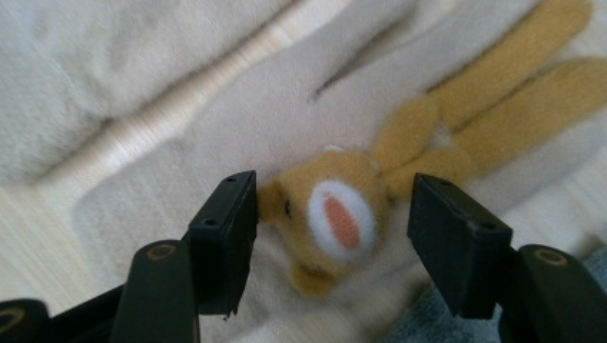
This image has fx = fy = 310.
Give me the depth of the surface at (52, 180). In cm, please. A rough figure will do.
Seen from the camera, the surface at (52, 180) lies at a depth of 13 centimeters.
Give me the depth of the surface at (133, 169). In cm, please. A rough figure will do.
Seen from the camera, the surface at (133, 169) lies at a depth of 12 centimeters.
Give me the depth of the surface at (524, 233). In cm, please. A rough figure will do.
Seen from the camera, the surface at (524, 233) lies at a depth of 11 centimeters.
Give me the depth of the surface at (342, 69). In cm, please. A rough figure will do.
Seen from the camera, the surface at (342, 69) lies at a depth of 12 centimeters.
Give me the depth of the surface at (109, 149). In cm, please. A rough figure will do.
Seen from the camera, the surface at (109, 149) lies at a depth of 13 centimeters.
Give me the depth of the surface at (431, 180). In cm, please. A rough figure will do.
Seen from the camera, the surface at (431, 180) lies at a depth of 9 centimeters.
